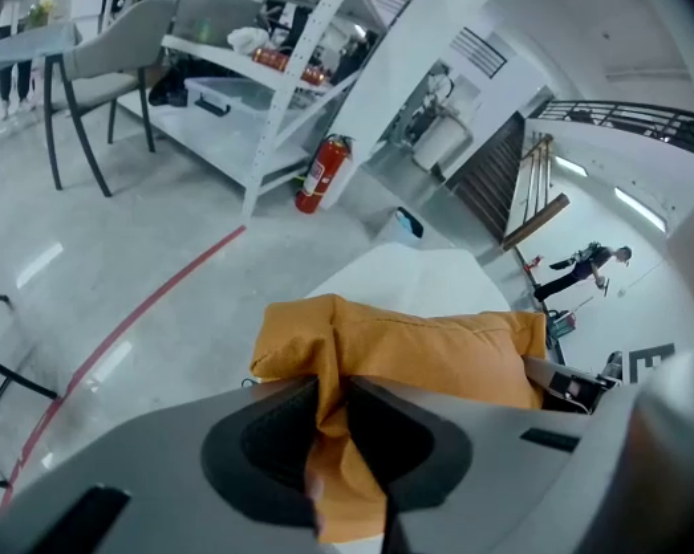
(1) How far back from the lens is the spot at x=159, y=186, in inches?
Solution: Looks like 26.6 inches.
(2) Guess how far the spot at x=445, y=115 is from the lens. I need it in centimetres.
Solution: The depth is 192.7 centimetres.
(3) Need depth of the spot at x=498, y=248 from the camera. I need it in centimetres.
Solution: 246.2 centimetres from the camera.
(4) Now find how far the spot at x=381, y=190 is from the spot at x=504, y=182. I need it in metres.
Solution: I get 3.410 metres.
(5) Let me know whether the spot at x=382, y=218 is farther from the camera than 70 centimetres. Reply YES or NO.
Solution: YES
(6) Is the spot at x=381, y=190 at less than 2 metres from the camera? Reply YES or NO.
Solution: YES
